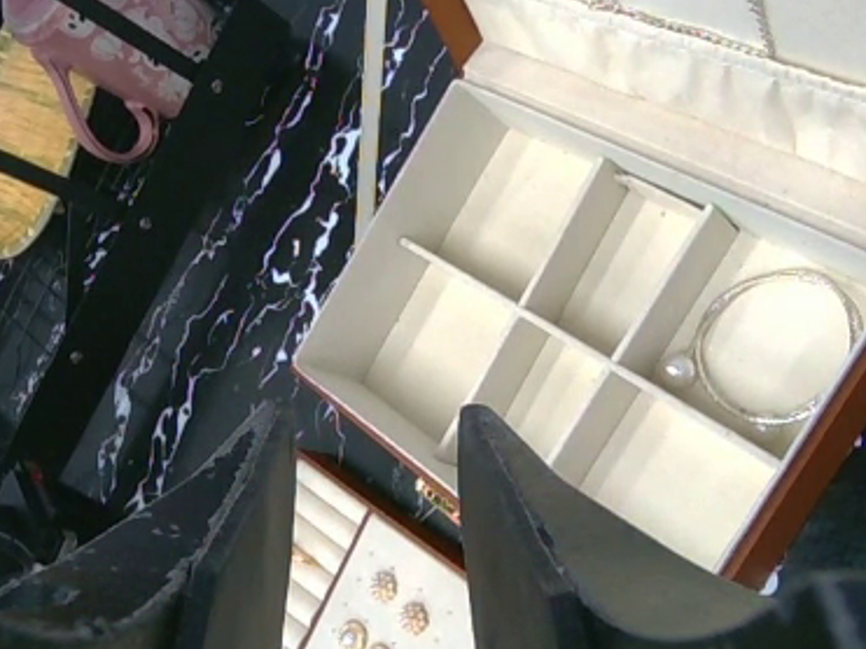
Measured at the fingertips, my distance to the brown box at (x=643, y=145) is 10.7 inches.
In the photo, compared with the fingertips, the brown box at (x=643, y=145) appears higher.
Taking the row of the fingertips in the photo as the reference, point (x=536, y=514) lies below it.
